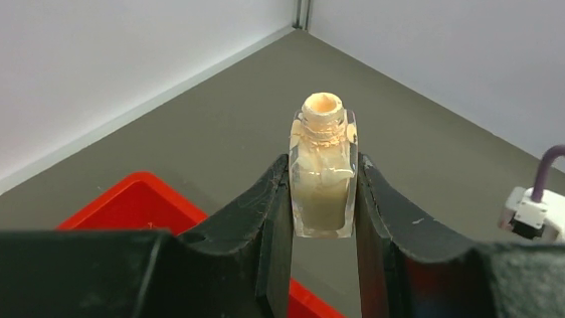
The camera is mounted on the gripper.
Query: If the image is revealed gradually from the bottom up, which of the bottle located at (324,128) or the white connector located at (545,220) appears first?
Result: the white connector
Query: In standard pixel coordinates, does the bottle located at (324,128) have a larger x-coordinate than the white connector located at (545,220)?
Result: no
Query: If the image were rotated a full 360 degrees, which side would the white connector located at (545,220) be on, left or right?
Result: right
